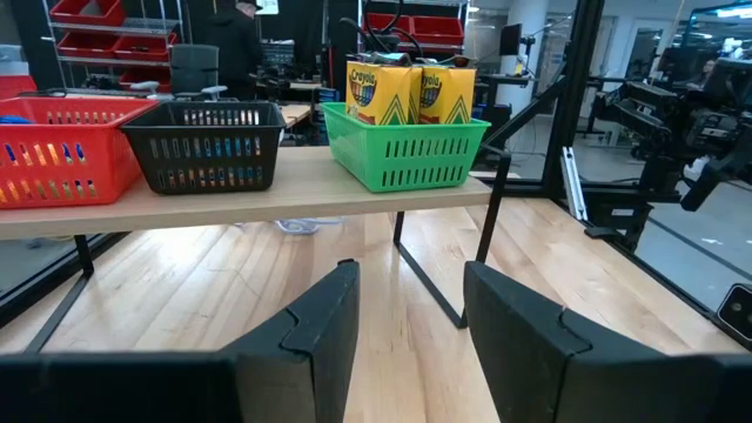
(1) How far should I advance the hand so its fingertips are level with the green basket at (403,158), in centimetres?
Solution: Roughly 20.3 centimetres.
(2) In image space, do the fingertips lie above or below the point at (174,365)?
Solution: Above.
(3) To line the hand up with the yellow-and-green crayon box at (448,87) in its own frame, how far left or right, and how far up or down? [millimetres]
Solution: 45 millimetres right / 48 millimetres up.
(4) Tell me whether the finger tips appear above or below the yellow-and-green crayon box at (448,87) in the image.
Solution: Below.
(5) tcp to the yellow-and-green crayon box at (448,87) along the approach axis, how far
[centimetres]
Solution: Roughly 22.6 centimetres.
